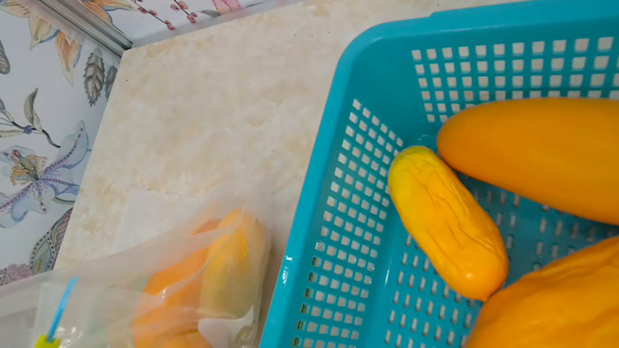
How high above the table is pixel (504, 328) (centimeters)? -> 5.5 centimetres.
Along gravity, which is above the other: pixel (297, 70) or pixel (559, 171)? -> Pixel (559, 171).
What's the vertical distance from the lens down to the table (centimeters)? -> 33.3 centimetres.
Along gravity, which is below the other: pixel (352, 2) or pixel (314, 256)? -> Pixel (352, 2).
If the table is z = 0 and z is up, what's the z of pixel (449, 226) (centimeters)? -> 5.7 centimetres.
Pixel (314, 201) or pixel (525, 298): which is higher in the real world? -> Pixel (314, 201).
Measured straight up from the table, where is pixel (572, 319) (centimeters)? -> 6.1 centimetres.
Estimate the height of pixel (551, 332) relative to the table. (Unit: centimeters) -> 6.0 centimetres.
